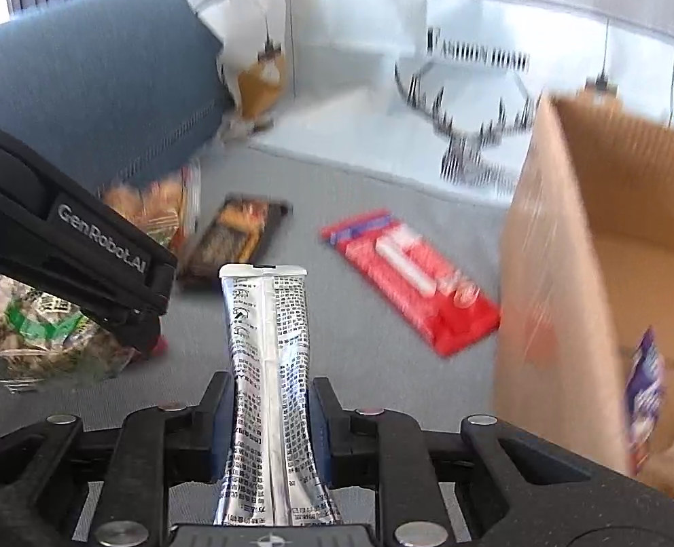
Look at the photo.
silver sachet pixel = (268, 357)
